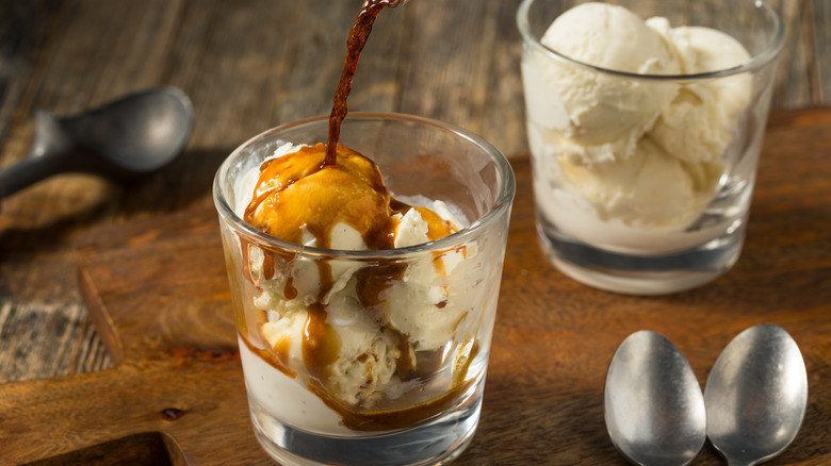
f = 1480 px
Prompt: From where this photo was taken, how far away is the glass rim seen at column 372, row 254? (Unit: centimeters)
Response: 38.1 centimeters.

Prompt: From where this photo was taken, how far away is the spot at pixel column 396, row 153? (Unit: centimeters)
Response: 45.4 centimeters.

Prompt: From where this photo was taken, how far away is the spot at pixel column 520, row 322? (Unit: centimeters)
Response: 50.8 centimeters.

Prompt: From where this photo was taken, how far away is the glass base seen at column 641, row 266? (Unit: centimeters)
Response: 52.8 centimeters.

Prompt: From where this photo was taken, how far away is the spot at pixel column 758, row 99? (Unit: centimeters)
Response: 49.9 centimeters.

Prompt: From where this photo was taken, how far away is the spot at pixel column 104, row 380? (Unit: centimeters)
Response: 47.3 centimeters.

